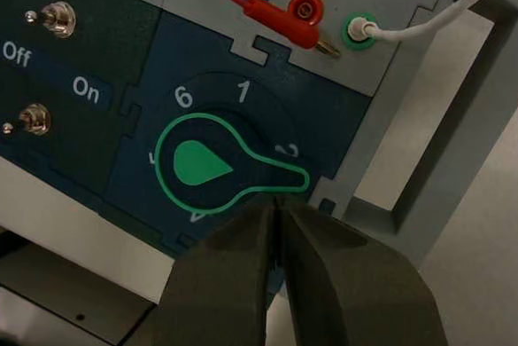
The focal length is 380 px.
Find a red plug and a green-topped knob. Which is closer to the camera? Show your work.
Red plug: at (282, 22), depth ~ 12.5 cm
Green-topped knob: at (203, 164), depth ~ 15.0 cm
Comparison: 12.5 < 15.0
Answer: red plug
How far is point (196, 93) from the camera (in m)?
0.17
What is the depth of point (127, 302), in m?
0.47
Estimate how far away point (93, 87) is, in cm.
18.3
